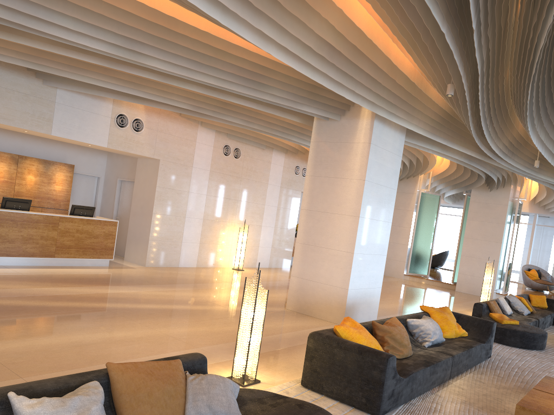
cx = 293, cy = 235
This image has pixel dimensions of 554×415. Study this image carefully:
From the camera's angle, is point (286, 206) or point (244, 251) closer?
point (244, 251)

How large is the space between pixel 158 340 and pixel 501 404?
398 cm

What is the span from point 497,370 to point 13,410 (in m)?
6.11

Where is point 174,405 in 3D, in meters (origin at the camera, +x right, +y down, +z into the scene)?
(-0.74, 1.06, 2.99)

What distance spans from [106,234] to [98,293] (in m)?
3.09

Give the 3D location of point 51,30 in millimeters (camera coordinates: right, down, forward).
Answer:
(-2987, -2524, 5909)

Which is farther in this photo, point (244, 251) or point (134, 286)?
point (244, 251)

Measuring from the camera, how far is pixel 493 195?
16.0m

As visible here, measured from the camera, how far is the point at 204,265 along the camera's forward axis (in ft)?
42.8

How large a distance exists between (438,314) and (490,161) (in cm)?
485

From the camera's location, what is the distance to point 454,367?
5870 millimetres

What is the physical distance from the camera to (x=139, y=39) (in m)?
6.19

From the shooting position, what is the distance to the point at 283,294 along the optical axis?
10472mm

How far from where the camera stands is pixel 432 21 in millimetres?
4443

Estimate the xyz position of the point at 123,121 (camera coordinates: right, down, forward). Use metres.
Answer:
(-3.76, -2.50, 10.58)

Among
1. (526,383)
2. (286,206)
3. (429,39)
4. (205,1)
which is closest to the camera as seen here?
(205,1)

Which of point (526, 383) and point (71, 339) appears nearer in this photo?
point (71, 339)

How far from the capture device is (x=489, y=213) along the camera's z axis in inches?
631

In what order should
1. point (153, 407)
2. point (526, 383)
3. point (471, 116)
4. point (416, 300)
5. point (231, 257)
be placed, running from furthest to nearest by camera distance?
point (231, 257) → point (416, 300) → point (471, 116) → point (526, 383) → point (153, 407)

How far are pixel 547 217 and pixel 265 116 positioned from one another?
668 inches

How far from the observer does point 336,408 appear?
14.5 ft

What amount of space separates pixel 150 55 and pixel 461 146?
6.11 meters

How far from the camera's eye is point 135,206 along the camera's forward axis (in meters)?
11.9
